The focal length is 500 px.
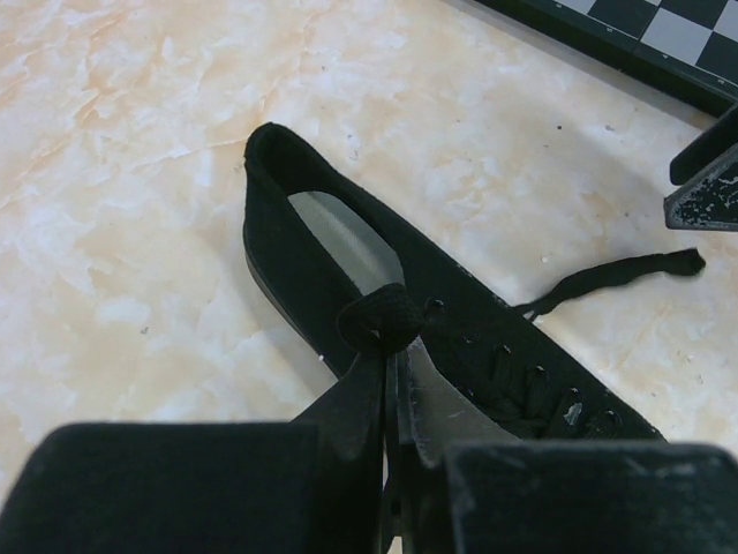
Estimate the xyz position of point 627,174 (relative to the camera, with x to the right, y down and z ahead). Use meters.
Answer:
(0.153, -0.060, 0.286)

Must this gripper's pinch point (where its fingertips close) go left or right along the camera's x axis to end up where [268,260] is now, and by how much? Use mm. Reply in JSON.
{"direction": "left", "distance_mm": 51}

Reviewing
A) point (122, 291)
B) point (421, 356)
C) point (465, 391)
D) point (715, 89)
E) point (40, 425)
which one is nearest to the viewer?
point (421, 356)

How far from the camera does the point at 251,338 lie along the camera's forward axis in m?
0.246

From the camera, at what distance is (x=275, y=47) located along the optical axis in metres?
0.319

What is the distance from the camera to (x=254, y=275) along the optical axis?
0.255 meters

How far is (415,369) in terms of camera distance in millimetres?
114

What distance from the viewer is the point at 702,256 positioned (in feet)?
0.871

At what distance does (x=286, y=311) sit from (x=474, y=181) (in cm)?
13.4

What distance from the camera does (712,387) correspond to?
23.8 centimetres

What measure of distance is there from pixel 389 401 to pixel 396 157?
210 mm

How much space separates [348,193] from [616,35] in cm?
21.4

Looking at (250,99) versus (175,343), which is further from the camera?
(250,99)

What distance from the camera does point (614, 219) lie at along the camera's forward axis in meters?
0.274

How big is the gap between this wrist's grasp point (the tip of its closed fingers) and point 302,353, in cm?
10.4

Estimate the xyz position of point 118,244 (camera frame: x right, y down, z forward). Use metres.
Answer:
(-0.130, -0.017, 0.265)

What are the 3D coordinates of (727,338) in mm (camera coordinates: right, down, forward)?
(186, 32, 248)

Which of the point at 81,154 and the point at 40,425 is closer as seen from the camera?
the point at 40,425

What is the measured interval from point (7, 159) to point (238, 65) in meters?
0.140

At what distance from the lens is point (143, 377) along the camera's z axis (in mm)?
239

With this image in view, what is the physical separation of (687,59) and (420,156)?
0.178 meters

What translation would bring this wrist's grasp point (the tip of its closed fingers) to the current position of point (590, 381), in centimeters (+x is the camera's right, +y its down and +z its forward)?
(8.4, 2.4, 5.1)

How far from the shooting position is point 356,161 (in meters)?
0.287

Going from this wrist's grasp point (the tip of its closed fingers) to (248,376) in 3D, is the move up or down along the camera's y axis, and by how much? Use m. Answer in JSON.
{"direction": "down", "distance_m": 0.028}

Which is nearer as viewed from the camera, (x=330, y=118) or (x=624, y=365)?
(x=624, y=365)

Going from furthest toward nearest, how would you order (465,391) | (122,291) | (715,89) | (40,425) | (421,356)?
(715,89) > (122,291) > (40,425) > (465,391) > (421,356)

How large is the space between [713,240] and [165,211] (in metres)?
0.303
